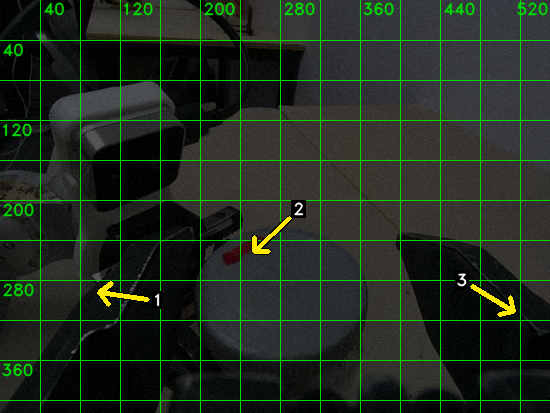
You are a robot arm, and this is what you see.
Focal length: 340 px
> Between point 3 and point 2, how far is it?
Approx. 6 cm.
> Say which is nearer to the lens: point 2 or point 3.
Point 3.
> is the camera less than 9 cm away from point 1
Yes.
